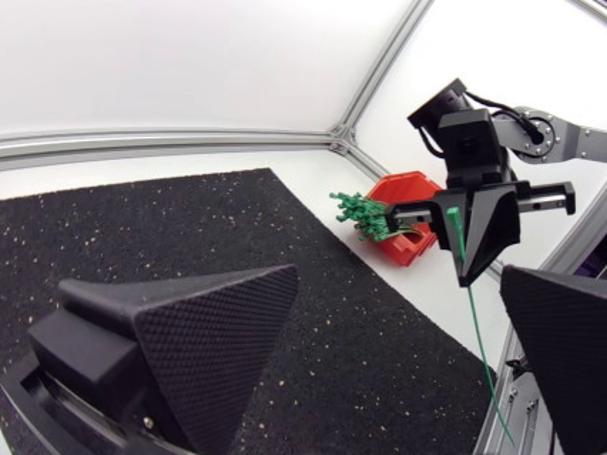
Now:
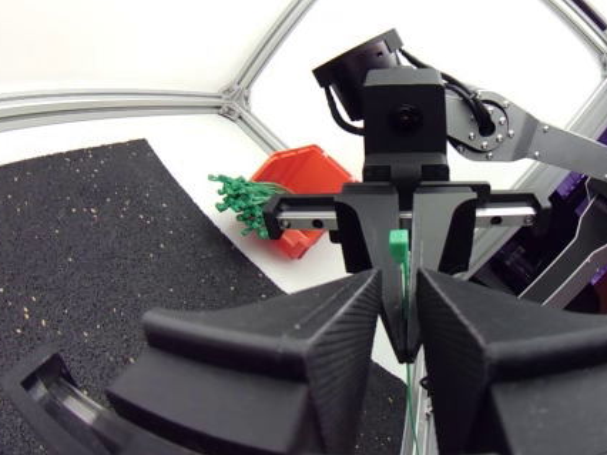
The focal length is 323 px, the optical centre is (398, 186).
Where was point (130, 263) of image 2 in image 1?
[264, 256]
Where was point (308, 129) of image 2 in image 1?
[410, 159]
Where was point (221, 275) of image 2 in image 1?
[340, 272]
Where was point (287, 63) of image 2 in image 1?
[385, 103]
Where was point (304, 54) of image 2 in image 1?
[400, 94]
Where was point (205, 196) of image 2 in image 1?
[326, 212]
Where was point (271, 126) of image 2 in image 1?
[375, 157]
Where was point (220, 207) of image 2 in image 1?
[340, 218]
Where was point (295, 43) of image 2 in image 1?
[389, 85]
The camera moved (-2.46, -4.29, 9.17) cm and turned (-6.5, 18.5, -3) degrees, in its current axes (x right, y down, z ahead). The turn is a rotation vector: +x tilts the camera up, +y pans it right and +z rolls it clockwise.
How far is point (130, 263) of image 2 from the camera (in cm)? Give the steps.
In image 1: (264, 256)
Lens distortion: too large to triangulate
Depth ≈ 25.9 cm
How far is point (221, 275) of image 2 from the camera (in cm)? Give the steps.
In image 1: (340, 272)
Lens distortion: too large to triangulate
Depth ≈ 36.1 cm
